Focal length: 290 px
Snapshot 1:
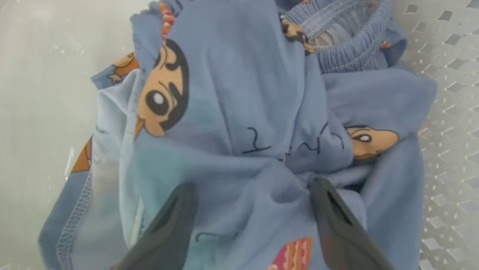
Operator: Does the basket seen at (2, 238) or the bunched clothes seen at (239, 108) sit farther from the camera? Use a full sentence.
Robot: Of the basket seen at (2, 238) and the bunched clothes seen at (239, 108), the more remote from the camera is the basket.
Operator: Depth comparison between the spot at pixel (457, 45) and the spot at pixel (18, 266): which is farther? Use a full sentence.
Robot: Of the two, the spot at pixel (457, 45) and the spot at pixel (18, 266), the farther is the spot at pixel (18, 266).
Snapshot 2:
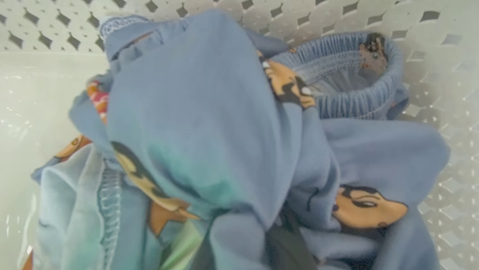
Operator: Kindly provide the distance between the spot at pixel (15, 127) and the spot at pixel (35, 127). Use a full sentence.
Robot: Between the spot at pixel (15, 127) and the spot at pixel (35, 127), the distance is 1.0 centimetres.
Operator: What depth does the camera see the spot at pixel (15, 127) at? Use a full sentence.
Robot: In this image, the depth of the spot at pixel (15, 127) is roughly 16.7 centimetres.
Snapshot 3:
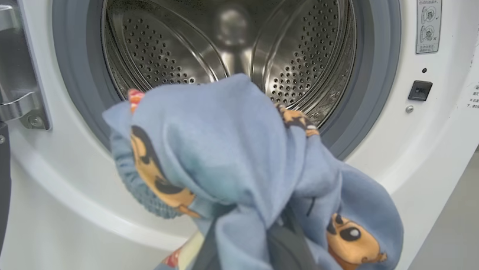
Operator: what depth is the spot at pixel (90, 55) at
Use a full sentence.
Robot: The camera sees the spot at pixel (90, 55) at a depth of 27.0 centimetres.
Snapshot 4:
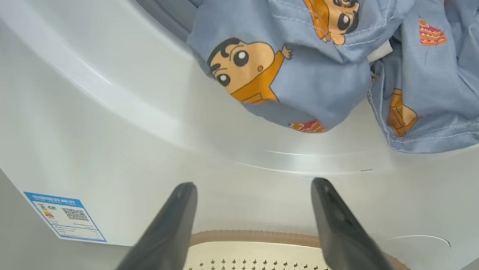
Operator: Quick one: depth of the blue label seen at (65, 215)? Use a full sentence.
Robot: The z-distance from the camera to the blue label seen at (65, 215) is 36.3 centimetres.
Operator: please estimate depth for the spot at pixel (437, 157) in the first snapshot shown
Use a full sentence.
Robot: Judging by eye, the spot at pixel (437, 157) in the first snapshot shown is 14.5 centimetres from the camera.
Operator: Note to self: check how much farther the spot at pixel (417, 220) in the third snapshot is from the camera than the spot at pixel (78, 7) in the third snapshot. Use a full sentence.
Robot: Taking the spot at pixel (78, 7) in the third snapshot as the reference, the spot at pixel (417, 220) in the third snapshot is farther away by 12.4 centimetres.
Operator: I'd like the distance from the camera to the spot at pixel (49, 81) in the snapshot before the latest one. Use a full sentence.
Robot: In camera coordinates, the spot at pixel (49, 81) in the snapshot before the latest one has a depth of 27.6 centimetres.
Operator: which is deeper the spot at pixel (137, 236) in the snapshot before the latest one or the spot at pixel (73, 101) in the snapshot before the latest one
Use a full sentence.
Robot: Depth comparison of the spot at pixel (137, 236) in the snapshot before the latest one and the spot at pixel (73, 101) in the snapshot before the latest one: the farther is the spot at pixel (137, 236) in the snapshot before the latest one.
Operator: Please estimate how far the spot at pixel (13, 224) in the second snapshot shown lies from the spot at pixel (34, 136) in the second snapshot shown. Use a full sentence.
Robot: The estimated distance from the spot at pixel (34, 136) in the second snapshot shown to the spot at pixel (13, 224) in the second snapshot shown is 5.1 centimetres.
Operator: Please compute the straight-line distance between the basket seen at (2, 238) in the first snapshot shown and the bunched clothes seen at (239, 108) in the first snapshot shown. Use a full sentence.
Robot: Measured point to point, the basket seen at (2, 238) in the first snapshot shown and the bunched clothes seen at (239, 108) in the first snapshot shown are 15.8 centimetres apart.
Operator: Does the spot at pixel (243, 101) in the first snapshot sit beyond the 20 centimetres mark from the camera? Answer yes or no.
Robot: no
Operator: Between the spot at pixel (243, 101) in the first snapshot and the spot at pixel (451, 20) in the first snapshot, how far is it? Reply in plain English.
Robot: Straight-line distance, the spot at pixel (451, 20) in the first snapshot to the spot at pixel (243, 101) in the first snapshot: 10.7 centimetres.
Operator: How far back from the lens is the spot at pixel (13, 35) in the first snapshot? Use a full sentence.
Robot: The spot at pixel (13, 35) in the first snapshot lies at roughly 16.1 centimetres from the camera.
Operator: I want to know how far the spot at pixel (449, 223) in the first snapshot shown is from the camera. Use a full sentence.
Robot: The range from the camera to the spot at pixel (449, 223) in the first snapshot shown is 13.6 centimetres.
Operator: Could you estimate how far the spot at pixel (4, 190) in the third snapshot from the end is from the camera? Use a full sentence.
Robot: Seen from the camera, the spot at pixel (4, 190) in the third snapshot from the end lies at a depth of 16.8 centimetres.
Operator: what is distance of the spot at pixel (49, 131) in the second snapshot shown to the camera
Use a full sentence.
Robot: From the lens, the spot at pixel (49, 131) in the second snapshot shown is about 17.1 centimetres away.
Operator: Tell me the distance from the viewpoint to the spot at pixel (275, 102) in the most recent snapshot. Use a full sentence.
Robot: The depth of the spot at pixel (275, 102) in the most recent snapshot is 14.5 centimetres.
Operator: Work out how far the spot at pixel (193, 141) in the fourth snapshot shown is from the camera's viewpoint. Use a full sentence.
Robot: The spot at pixel (193, 141) in the fourth snapshot shown sits 26.2 centimetres from the camera.
